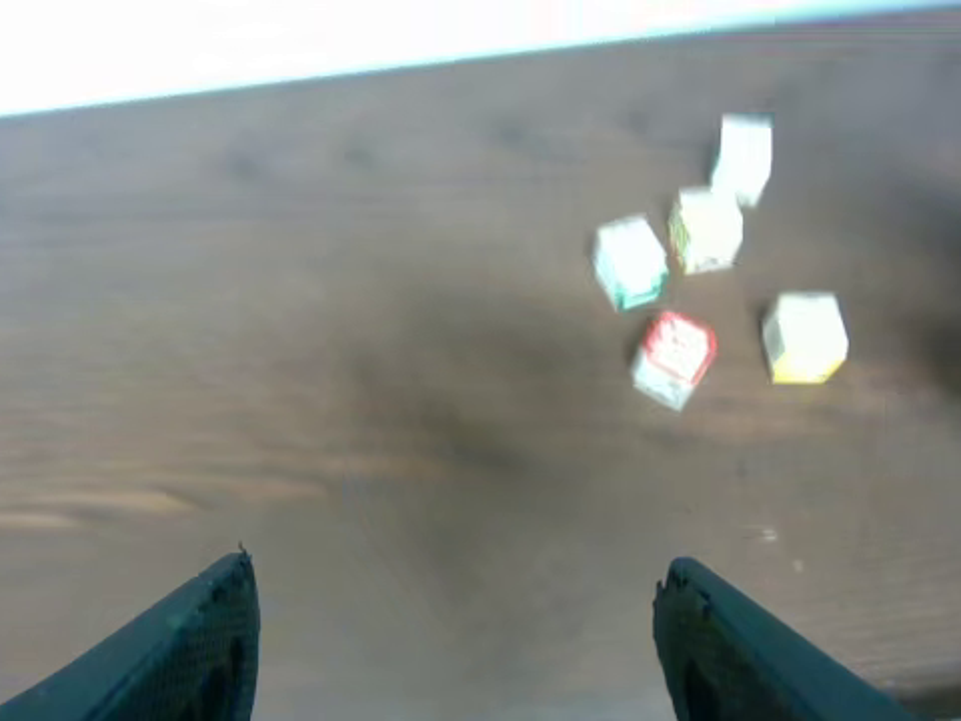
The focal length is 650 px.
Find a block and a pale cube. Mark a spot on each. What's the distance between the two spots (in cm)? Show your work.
Block: pixel (803, 329), depth ≈ 34.6 cm
Pale cube: pixel (705, 223), depth ≈ 38.0 cm
Difference across the image ≈ 7.5 cm
Depth difference = 38.0 − 34.6 = 3.4 cm
Total distance = √(difference across the image² + depth difference²) = √(7.5² + 3.4²) = 8.2 cm
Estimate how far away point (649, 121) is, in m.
0.466
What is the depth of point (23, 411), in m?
0.372
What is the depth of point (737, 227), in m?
0.376
